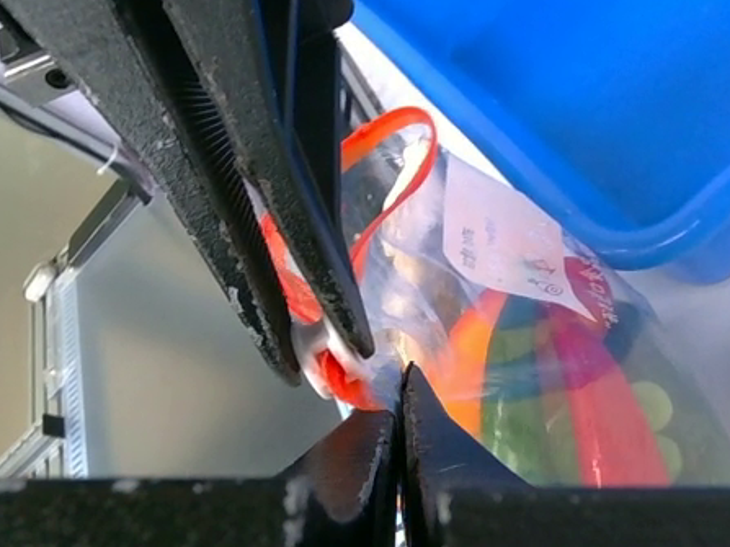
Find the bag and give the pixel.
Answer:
(511,253)

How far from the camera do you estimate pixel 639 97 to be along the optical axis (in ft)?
1.432

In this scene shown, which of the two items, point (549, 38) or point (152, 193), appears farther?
point (152, 193)

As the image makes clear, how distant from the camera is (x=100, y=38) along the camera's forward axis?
4.08 inches

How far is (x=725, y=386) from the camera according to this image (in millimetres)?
338

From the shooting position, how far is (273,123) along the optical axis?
0.352 ft

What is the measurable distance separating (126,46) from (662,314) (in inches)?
13.91

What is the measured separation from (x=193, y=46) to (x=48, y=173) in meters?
1.078

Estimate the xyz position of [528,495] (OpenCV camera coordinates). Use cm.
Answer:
(1.0, 1.4, 3.9)

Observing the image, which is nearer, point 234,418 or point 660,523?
point 660,523

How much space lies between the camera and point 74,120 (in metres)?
0.808

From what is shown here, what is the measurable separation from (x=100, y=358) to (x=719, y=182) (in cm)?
73.3

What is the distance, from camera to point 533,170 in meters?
0.320

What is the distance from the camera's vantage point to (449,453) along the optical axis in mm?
95

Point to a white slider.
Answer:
[316,350]

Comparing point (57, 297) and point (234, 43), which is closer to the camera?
point (234, 43)

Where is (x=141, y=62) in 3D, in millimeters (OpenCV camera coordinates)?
(-36, -34, 105)

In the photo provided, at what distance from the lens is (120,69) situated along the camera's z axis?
105mm

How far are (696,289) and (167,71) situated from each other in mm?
352
